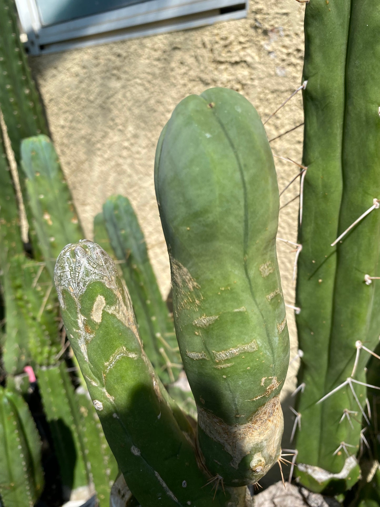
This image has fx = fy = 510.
The green stem segment at pixel (224, 277) — how wide is it in reality?
Answer:
0.050 metres.
Please, the length of the green stem segment at pixel (224, 277)?
Answer:
0.190 metres.
